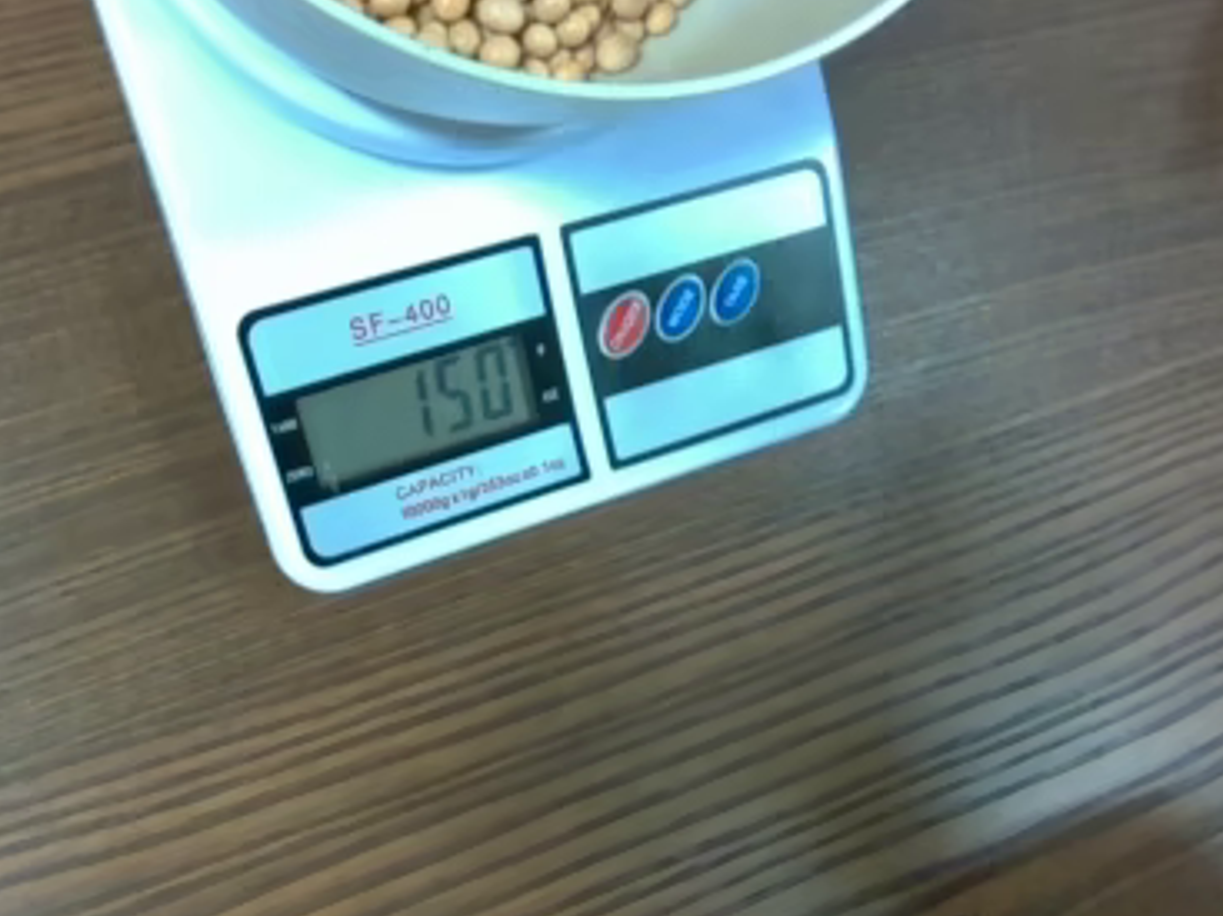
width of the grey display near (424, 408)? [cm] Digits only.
2.1

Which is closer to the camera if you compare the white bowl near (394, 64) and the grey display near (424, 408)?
white bowl

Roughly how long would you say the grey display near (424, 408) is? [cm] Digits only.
5.0

